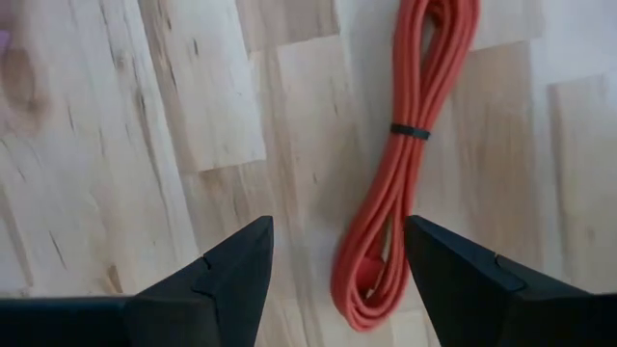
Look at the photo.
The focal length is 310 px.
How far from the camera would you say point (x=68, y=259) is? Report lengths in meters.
Approximately 0.162 m
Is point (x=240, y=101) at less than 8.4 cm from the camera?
No
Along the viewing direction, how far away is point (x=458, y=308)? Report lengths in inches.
Approximately 2.9 in
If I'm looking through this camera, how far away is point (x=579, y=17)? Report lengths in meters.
Approximately 0.141 m
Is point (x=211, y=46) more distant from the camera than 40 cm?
No
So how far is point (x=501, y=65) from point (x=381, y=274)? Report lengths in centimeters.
Approximately 11.3 cm
